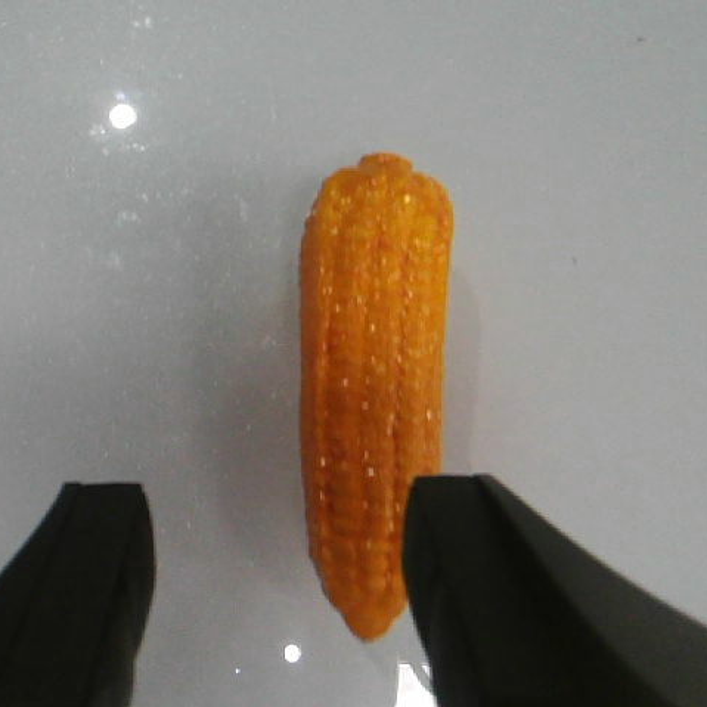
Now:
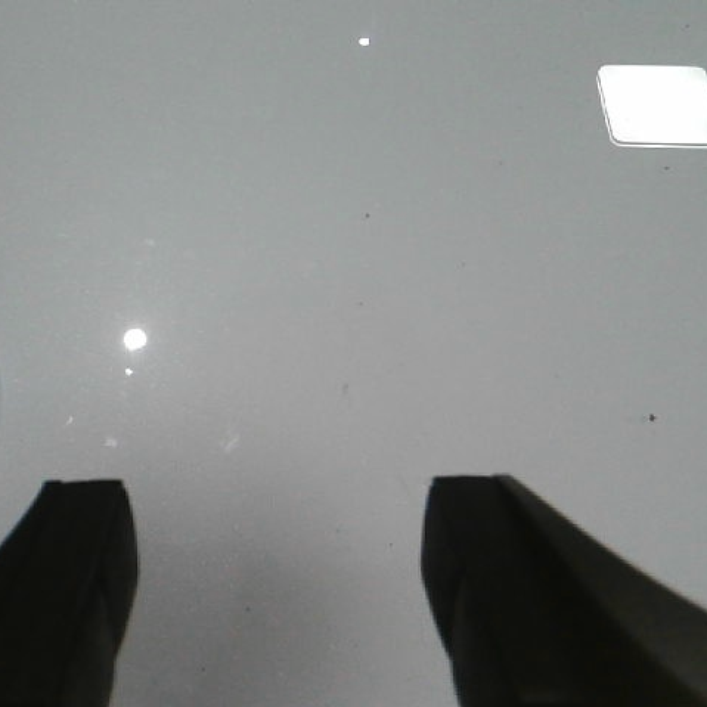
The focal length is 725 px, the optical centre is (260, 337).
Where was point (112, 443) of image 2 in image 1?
hidden
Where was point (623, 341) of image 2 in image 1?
out of view
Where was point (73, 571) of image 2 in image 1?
on the gripper
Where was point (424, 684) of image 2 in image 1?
out of view
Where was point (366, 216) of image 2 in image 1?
hidden
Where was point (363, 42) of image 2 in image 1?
out of view
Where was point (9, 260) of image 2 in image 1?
out of view
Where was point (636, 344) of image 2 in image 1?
out of view
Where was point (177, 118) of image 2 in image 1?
out of view
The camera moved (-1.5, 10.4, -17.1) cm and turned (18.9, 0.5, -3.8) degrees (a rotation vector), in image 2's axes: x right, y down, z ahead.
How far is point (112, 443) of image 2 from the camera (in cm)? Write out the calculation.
Same point in image 1: hidden, so can't triangulate
Depth ~ 36.6 cm
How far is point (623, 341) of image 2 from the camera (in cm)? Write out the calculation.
Same point in image 1: out of view, so can't triangulate
Depth ~ 38.3 cm
